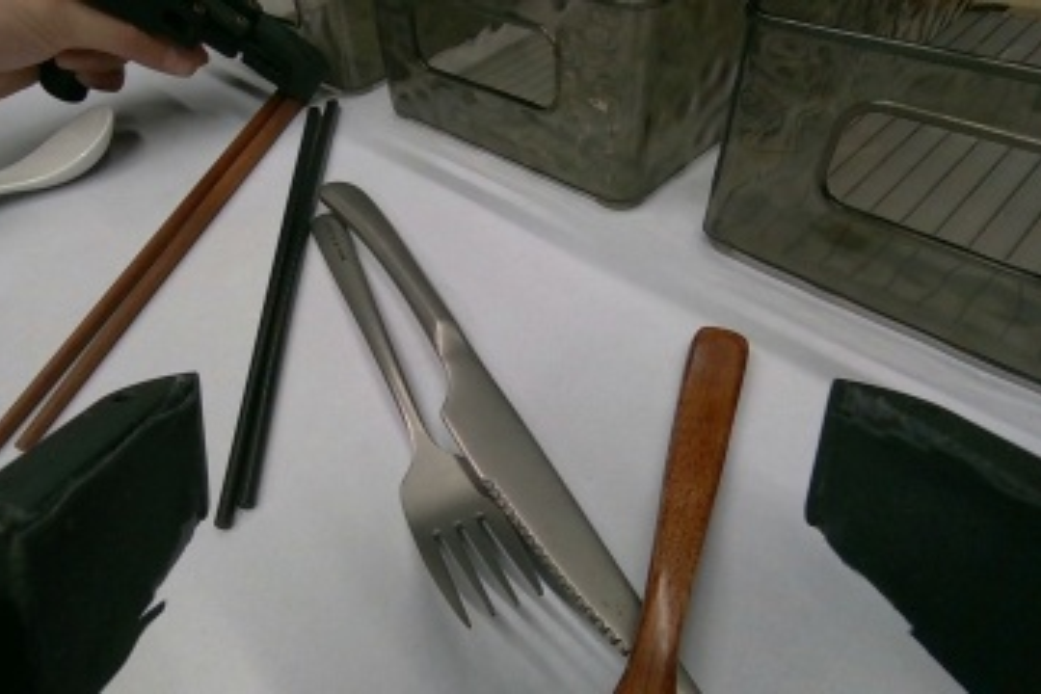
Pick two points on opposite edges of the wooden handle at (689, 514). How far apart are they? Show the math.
Physical size: about 1.2 cm
Edges: (660, 508), (710, 519)
Size in pixels = sqrt((710 - 660)^2 + (519 - 508)^2) = 51 px
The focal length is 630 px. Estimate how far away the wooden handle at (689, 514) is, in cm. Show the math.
Distance = focal length * physical size / size in pixels = 630 * 1.2 / 51 = 14.8 cm
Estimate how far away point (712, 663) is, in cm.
13.5
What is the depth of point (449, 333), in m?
0.206
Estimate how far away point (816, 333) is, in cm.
19.0
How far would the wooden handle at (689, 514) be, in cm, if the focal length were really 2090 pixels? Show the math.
Distance = focal length * physical size / size in pixels = 2090 * 1.2 / 51 = 49.2 cm
